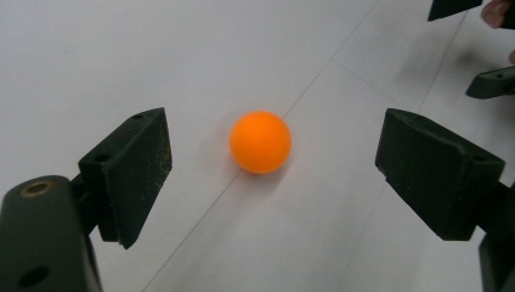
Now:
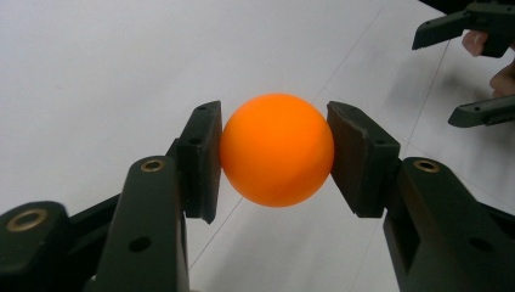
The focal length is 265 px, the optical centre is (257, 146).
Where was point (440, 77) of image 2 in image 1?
[454, 50]
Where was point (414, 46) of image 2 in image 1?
[431, 17]
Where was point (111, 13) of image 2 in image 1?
out of view
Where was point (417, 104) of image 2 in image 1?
[428, 77]
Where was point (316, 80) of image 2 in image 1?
[323, 52]
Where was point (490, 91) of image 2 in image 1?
[508, 66]
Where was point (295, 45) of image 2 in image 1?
[302, 16]
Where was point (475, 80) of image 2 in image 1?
[492, 54]
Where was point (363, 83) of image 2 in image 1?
[373, 55]
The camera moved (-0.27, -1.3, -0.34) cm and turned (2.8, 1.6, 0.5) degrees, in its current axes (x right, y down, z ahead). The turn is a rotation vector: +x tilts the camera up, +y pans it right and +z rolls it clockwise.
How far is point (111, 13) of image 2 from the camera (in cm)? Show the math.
Match in image 1: out of view, so can't triangulate
Depth ≈ 24.8 cm
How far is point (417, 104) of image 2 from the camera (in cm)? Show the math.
Match in image 1: (428, 77)
Lens distortion: small
With the camera's turn undone = (428, 77) rotated by (-2.8, -1.6, -0.5) degrees = (415, 90)
Disparity in y = 90 − 104 = -14 px
Pixels from centre = 90 − 146 = -56 px
Depth = (focal length × move down − pixels from centre × move ahead) / disparity = (265 × (-1.3) − (-56) × (-0.34)) / (-14) = (-344.5 − 19.04) / (-14) = -363.54 / (-14) = 26.0 cm
